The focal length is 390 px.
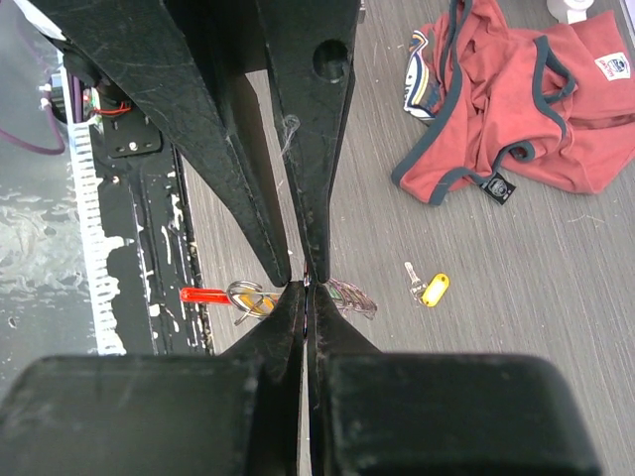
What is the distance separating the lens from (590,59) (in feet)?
1.75

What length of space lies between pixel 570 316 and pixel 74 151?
698 millimetres

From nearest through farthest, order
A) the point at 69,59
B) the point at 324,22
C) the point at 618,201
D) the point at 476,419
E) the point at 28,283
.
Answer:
the point at 476,419, the point at 324,22, the point at 69,59, the point at 28,283, the point at 618,201

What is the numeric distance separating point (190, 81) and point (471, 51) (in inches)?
22.52

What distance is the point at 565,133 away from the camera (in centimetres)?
52.1

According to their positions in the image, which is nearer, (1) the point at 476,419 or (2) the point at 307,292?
(1) the point at 476,419

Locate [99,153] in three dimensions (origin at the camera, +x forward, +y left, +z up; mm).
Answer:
(502, 276, 116)

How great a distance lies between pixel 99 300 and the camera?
479 millimetres

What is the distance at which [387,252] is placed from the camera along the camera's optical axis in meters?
0.52

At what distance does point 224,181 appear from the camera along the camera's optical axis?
0.10 meters

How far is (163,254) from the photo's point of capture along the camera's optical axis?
0.49 meters

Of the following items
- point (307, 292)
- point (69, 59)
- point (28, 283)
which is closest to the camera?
point (307, 292)

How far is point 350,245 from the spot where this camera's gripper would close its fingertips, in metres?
0.37

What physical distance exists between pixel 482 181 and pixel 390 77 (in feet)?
0.64

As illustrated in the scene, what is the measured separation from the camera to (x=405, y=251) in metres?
0.52

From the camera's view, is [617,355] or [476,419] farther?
[617,355]

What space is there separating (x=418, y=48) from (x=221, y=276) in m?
0.42

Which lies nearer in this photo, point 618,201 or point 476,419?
point 476,419

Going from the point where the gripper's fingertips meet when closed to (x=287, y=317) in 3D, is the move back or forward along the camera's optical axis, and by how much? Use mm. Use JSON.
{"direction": "back", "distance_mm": 47}

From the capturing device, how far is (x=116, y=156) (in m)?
0.50

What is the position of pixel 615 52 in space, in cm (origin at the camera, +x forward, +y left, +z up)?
(53.7, -42.2, 26.5)

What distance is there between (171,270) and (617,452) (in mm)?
629

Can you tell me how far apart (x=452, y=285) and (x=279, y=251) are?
44.5 cm

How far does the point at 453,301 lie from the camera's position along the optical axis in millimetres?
518

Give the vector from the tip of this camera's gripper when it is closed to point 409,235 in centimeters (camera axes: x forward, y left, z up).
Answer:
(37.5, -13.3, 2.7)

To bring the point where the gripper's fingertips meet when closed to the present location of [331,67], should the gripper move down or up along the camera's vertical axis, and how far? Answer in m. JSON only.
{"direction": "up", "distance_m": 0.056}

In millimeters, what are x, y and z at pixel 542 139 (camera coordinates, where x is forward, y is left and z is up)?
(515, -307, 138)
